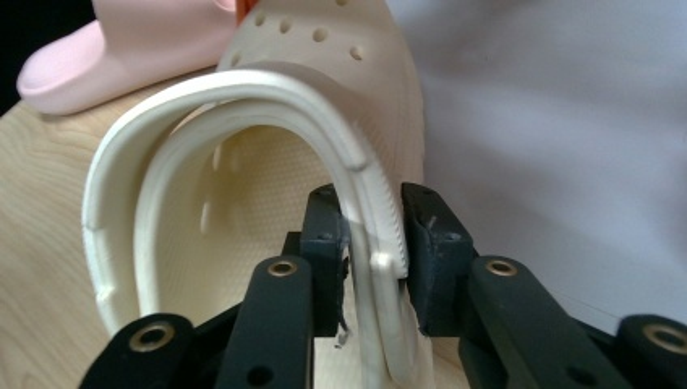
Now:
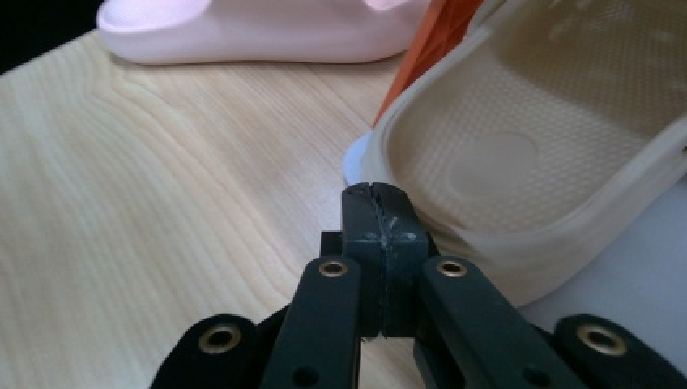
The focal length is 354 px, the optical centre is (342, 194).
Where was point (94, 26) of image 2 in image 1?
[19, 96]
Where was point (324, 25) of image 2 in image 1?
[199, 35]
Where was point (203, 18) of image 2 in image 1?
[106, 59]
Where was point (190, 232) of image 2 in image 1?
hidden
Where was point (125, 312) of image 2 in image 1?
hidden
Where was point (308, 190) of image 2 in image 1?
hidden
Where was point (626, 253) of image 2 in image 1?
[436, 121]
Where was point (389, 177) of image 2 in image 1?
hidden
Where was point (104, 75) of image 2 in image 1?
[39, 133]
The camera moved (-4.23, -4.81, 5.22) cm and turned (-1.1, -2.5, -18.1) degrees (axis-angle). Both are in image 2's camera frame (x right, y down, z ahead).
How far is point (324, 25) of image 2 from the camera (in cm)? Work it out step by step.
Same point in image 1: (199, 35)
Lens distortion: small
Corrected for the turn = (199, 35) rotated by (1.1, 2.5, 18.1) degrees = (272, -5)
Disparity in x = 272 - 324 = -52 px
Pixels from centre = 272 - 342 = -70 px
Depth = (focal length * move right - pixels from centre * move ahead) / disparity = (354 * (-4.23) - (-70) * 5.22) / (-52) = (-1497.42 - (-365.4)) / (-52) = -1132.02 / (-52) = 21.8 cm
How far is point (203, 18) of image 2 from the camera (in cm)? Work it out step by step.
Same point in image 1: (106, 59)
Lens distortion: small
Corrected for the turn = (106, 59) rotated by (1.1, 2.5, 18.1) degrees = (179, -9)
Disparity in y = -9 - 18 = -27 px
Pixels from centre = -9 - 194 = -203 px
Depth = (focal length * move down - pixels from centre * move ahead) / disparity = (354 * (-4.81) - (-203) * 5.22) / (-27) = (-1702.74 - (-1059.66)) / (-27) = -643.08 / (-27) = 23.8 cm
